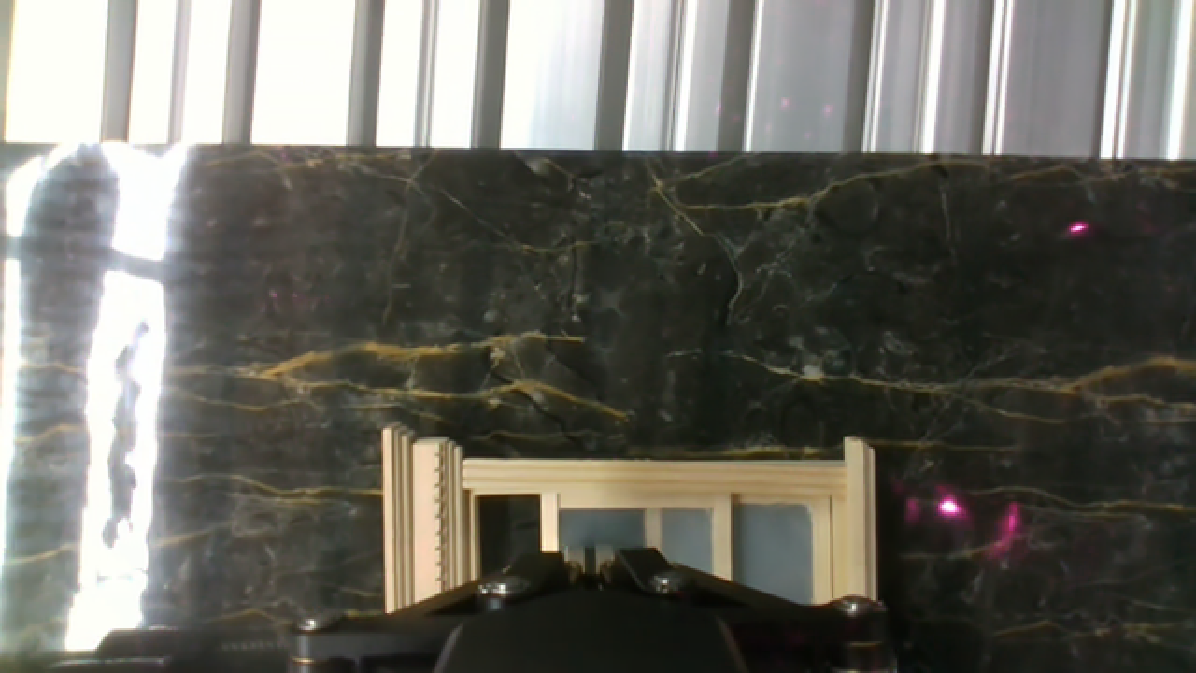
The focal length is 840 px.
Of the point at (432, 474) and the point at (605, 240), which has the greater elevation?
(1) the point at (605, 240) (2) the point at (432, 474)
2
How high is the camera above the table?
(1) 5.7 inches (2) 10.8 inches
2
